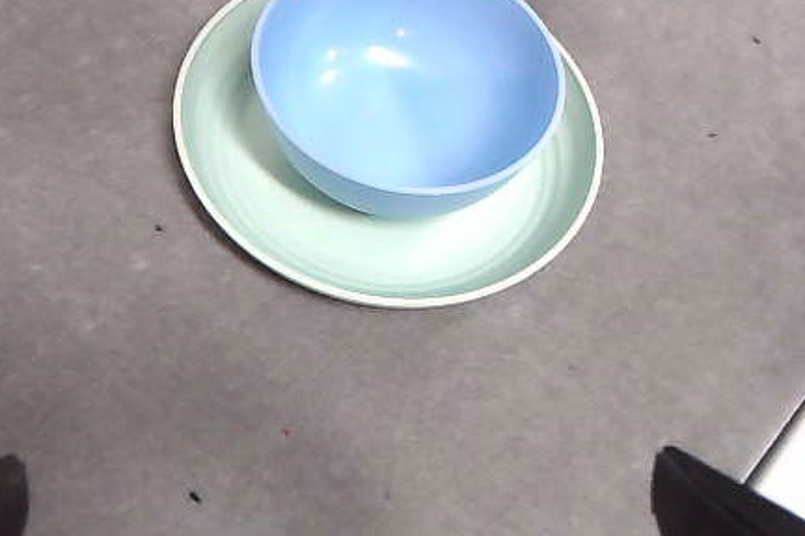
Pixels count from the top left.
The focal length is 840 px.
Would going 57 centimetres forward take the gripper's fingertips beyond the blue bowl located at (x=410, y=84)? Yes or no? Yes
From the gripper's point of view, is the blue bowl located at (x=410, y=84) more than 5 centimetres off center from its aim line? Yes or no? No
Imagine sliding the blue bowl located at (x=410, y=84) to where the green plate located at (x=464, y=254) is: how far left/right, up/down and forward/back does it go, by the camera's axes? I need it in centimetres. right: 2.1, down: 8.6, back: 4.2
